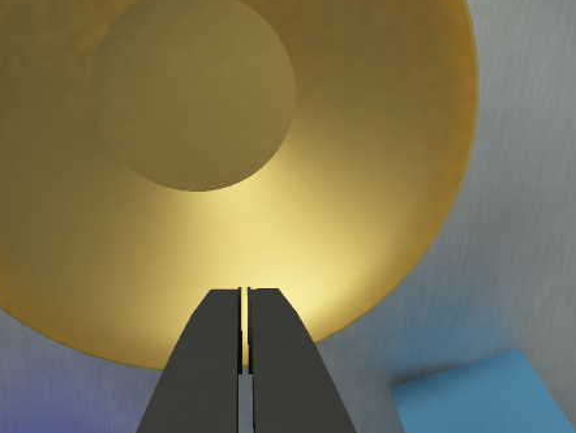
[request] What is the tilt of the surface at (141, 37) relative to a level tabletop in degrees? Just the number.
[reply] 0
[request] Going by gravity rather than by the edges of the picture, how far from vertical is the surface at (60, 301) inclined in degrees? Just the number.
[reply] 40
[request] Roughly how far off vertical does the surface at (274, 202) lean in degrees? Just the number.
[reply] 59
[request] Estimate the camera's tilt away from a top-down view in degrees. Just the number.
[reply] 23
